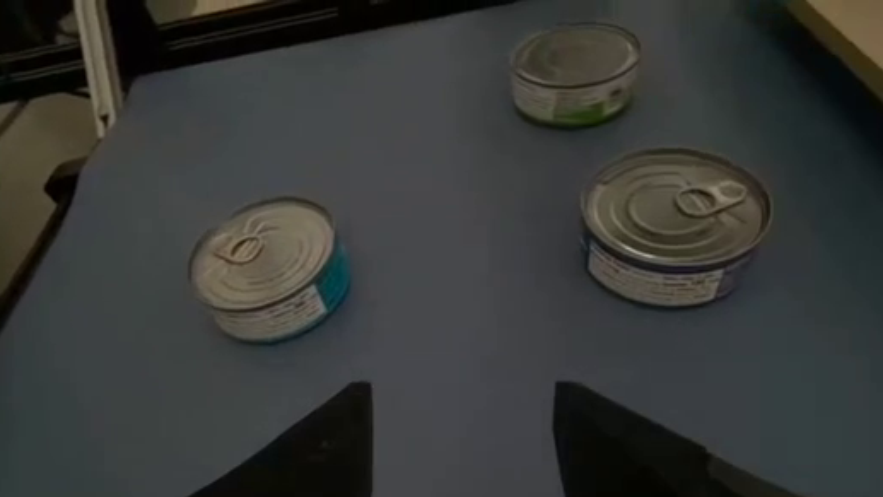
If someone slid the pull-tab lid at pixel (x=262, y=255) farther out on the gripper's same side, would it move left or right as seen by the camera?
left

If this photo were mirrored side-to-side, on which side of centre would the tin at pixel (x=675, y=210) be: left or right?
left

